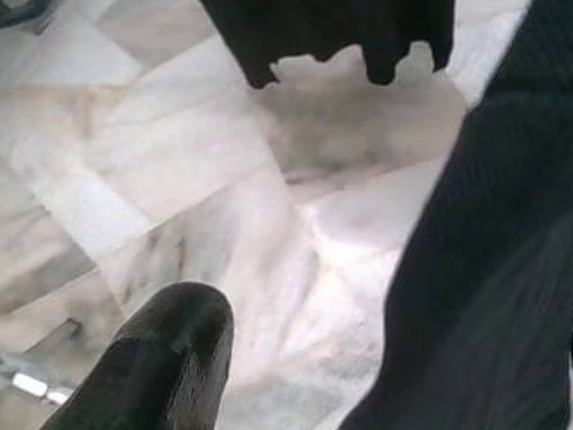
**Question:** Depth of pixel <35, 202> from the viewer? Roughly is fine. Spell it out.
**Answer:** one hundred fifteen centimetres

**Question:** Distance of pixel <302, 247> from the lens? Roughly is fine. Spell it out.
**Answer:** ninety-four centimetres

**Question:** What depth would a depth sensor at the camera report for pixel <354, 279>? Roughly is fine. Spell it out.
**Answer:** ninety centimetres

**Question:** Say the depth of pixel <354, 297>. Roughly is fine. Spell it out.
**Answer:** eighty-nine centimetres

